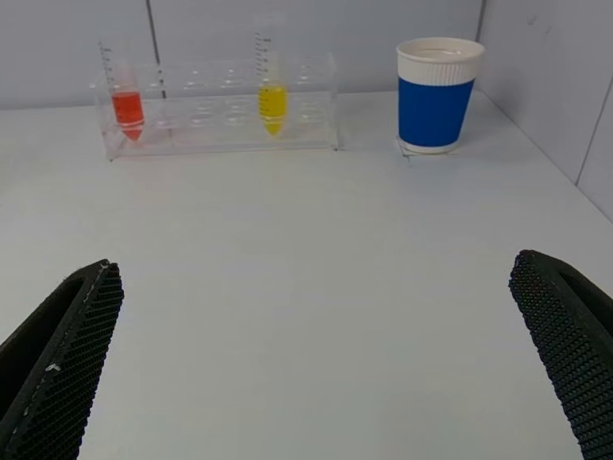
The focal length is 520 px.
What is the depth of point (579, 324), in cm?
9.2
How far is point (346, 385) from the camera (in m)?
0.28
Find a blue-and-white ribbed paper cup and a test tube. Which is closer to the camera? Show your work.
Blue-and-white ribbed paper cup: pixel (436, 60), depth ≈ 44.0 cm
Test tube: pixel (122, 82), depth ≈ 51.5 cm
Compare the depths: 44.0 < 51.5
Closer: blue-and-white ribbed paper cup
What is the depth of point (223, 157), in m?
0.52
